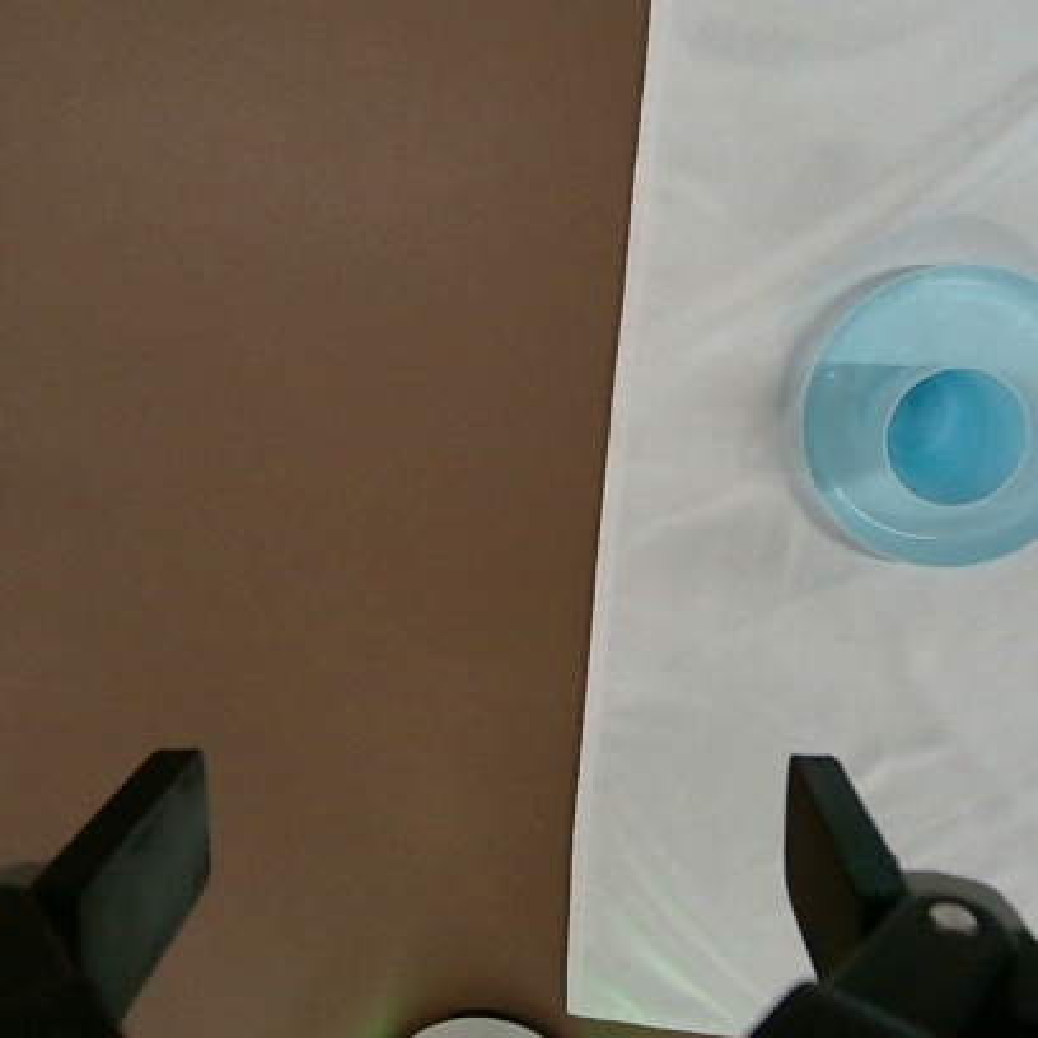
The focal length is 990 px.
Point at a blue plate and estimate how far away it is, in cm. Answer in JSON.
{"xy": [960, 387], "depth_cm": 58.4}
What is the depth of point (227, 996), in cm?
69.2
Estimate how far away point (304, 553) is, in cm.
62.9
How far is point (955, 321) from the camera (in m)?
0.588
